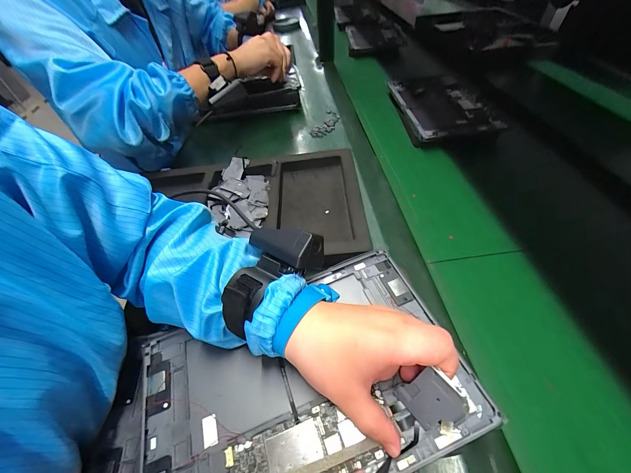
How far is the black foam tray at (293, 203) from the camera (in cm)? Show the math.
Edges: (152, 189), (354, 164)
Real size ~ 30.3 cm
Apparent size = sqrt((354 - 152)**2 + (189 - 164)**2) = 204 px
Focal length ~ 270 px
Depth = focal length * real size / apparent size = 270 * 30.3 / 204 = 40.1 cm
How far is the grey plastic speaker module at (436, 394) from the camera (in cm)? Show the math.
Edges: (418, 373), (461, 422)
Real size ~ 4.4 cm
Apparent size = sqrt((461 - 418)**2 + (422 - 373)**2) = 65 px
Depth = focal length * real size / apparent size = 270 * 4.4 / 65 = 18.3 cm
